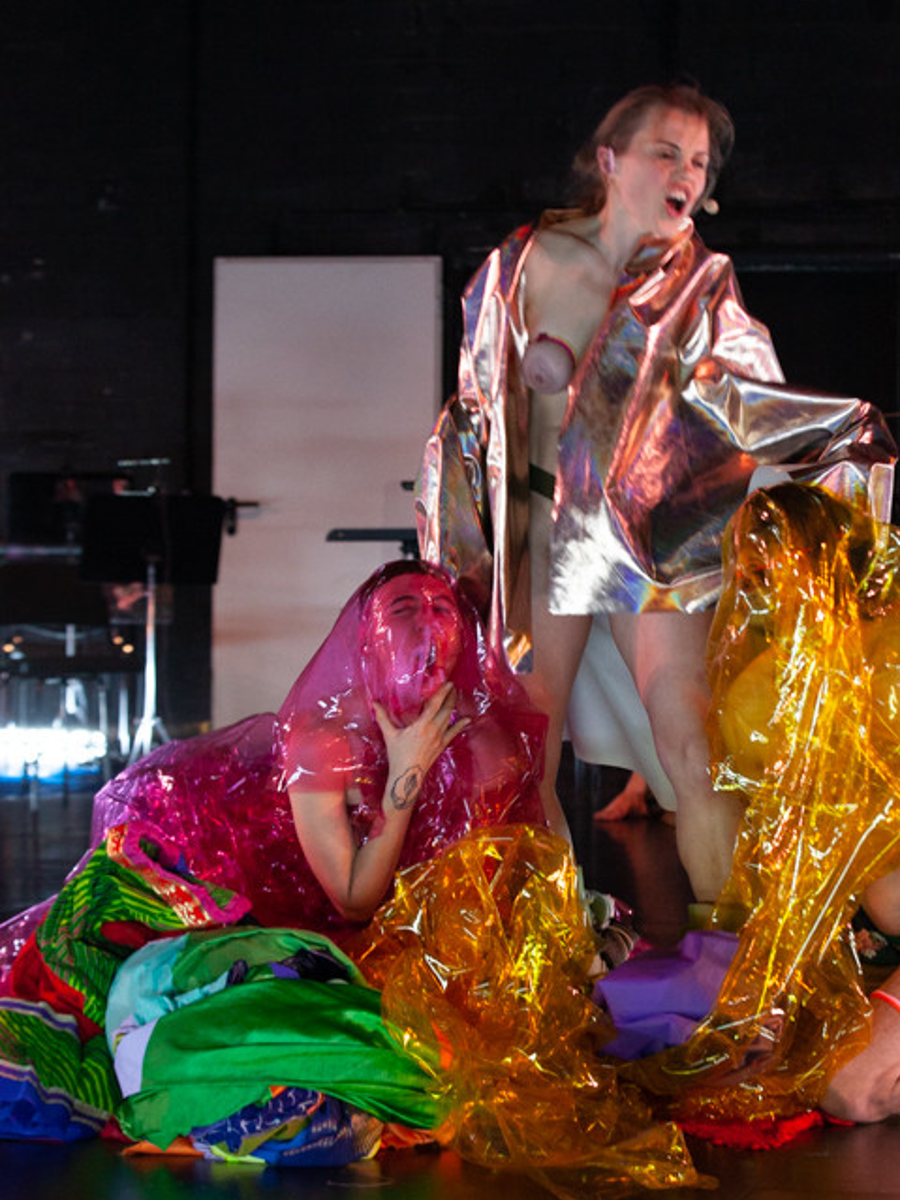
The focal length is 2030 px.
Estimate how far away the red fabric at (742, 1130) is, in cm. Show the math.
Opposite edges: (684, 1133), (822, 1122)
Actual size ≈ 15.8 cm
Size in pixels = √((822 − 684)² + (1133 − 1122)²) = 138 px
Distance = focal length × actual size ÷ size in pixels = 2030 × 15.8 ÷ 138 = 232.4 cm
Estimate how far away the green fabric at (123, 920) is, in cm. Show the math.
Opposite edges: (147, 827), (15, 997)
Actual size ≈ 26.3 cm
Size in pixels = √((147 − 15)² + (997 − 827)²) = 215 px
Distance = focal length × actual size ÷ size in pixels = 2030 × 26.3 ÷ 215 = 248.3 cm
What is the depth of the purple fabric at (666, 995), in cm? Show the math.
Opposite edges: (594, 996), (738, 936)
Actual size ≈ 18.7 cm
Size in pixels = √((738 − 594)² + (996 − 936)²) = 156 px
Distance = focal length × actual size ÷ size in pixels = 2030 × 18.7 ÷ 156 = 243.3 cm
